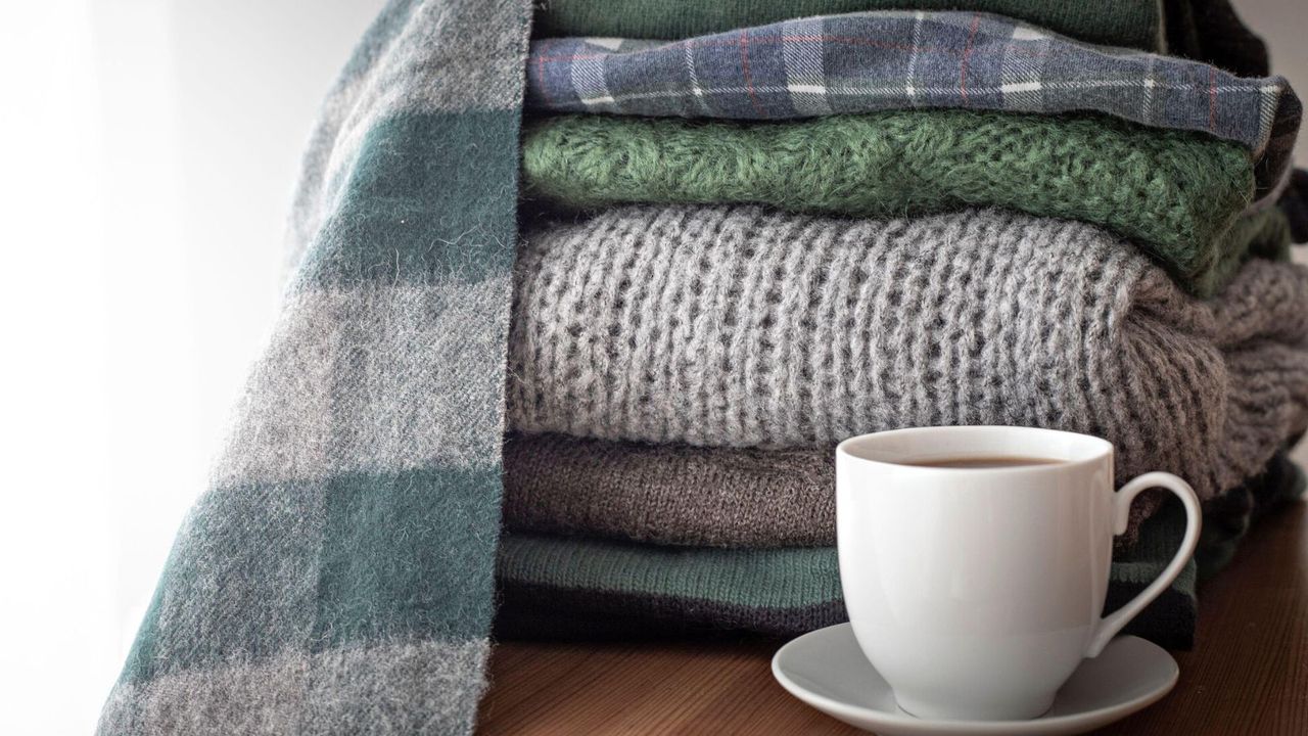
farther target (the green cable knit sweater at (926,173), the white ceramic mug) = the green cable knit sweater
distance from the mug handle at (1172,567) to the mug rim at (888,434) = 9.9 cm
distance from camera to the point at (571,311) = 64.2 cm
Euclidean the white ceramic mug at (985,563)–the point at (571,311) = 18.9 cm
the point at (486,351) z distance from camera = 62.8 cm
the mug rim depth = 57.6 cm
